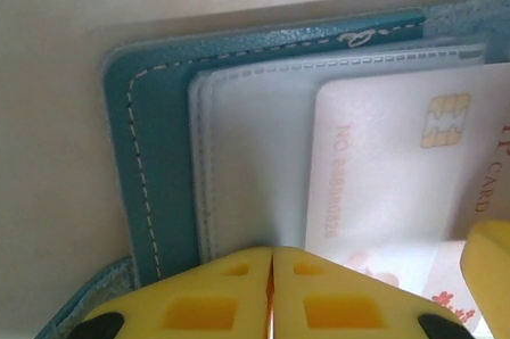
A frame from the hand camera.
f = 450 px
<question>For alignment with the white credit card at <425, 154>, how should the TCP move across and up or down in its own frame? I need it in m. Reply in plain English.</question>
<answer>To center the white credit card at <425, 154> on the tool axis, the gripper moves 0.031m to the right and 0.023m up.</answer>
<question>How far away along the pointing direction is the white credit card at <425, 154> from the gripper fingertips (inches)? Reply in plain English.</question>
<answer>Ignoring sideways offset, the white credit card at <425, 154> is ahead of the fingertips along the approach axis by 0.3in.</answer>
